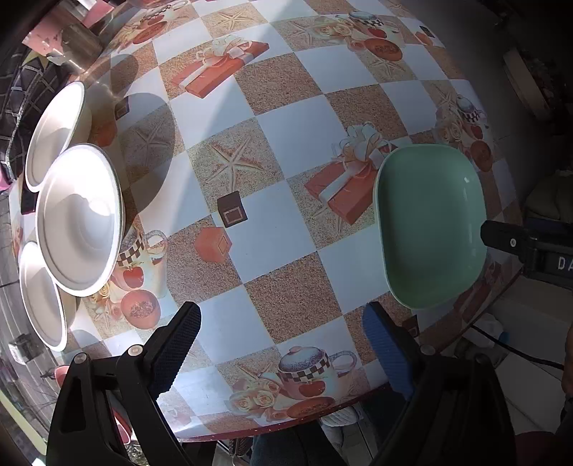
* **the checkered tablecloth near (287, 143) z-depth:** 6.5 inches.
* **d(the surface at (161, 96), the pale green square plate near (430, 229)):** 11.4 inches.
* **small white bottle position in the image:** Not found.
